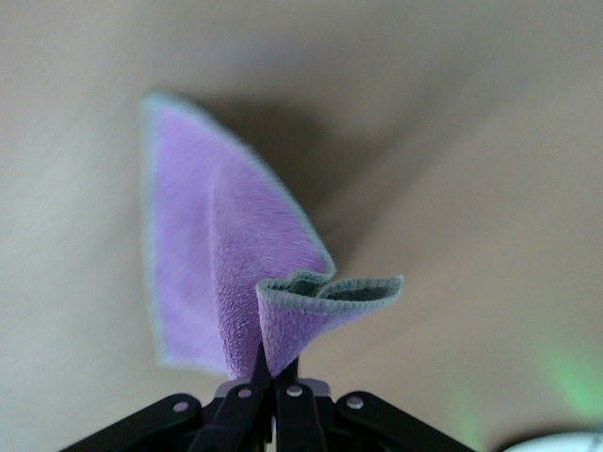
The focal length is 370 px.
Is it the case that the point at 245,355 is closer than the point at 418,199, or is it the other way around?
the point at 245,355

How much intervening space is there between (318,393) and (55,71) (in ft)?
0.600

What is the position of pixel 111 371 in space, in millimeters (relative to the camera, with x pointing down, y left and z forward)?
(125, 167, 313)

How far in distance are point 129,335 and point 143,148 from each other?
167 millimetres

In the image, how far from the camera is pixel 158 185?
0.200 m

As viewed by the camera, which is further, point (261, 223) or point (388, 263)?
point (388, 263)

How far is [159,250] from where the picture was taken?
0.227m

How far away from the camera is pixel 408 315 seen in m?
0.277

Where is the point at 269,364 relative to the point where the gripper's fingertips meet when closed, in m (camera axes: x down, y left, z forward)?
(-0.009, 0.002, -0.029)

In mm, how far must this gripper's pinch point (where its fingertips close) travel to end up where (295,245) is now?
52

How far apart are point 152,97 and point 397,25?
118 mm

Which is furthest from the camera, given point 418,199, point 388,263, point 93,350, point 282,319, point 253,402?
point 93,350

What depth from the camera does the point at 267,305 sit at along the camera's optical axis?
0.446ft

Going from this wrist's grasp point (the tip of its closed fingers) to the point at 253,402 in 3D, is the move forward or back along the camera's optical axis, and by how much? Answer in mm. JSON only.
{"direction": "back", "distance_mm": 52}

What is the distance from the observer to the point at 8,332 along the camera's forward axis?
0.920 ft

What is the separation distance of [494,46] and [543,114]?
0.048 meters

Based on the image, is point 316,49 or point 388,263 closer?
point 316,49

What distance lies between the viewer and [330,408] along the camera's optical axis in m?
0.114

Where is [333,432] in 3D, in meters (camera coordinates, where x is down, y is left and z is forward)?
(0.060, -0.009, 0.106)

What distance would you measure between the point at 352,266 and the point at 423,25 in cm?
14.4

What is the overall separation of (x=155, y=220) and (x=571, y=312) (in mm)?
306

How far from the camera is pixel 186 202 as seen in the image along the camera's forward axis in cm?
20.2

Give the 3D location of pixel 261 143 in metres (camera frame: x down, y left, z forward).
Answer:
(-0.044, 0.022, 0.191)

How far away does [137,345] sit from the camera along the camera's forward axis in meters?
0.292

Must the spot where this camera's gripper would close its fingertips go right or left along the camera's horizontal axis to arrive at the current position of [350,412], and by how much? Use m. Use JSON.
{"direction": "right", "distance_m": 0.024}

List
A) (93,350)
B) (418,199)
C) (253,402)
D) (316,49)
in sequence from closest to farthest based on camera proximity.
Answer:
1. (253,402)
2. (316,49)
3. (418,199)
4. (93,350)

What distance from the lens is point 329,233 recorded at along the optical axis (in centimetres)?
22.7
